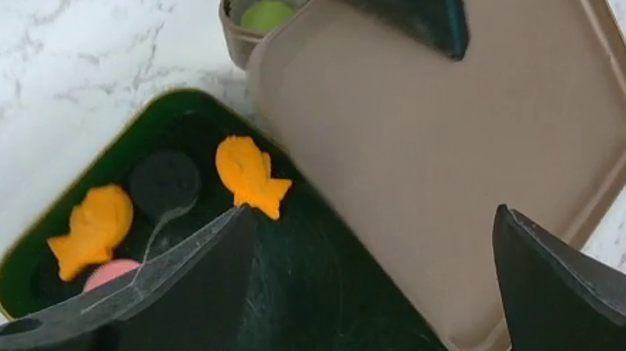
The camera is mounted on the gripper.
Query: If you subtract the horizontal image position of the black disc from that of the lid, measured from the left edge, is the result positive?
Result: Yes
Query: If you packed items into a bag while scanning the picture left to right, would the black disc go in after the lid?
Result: No
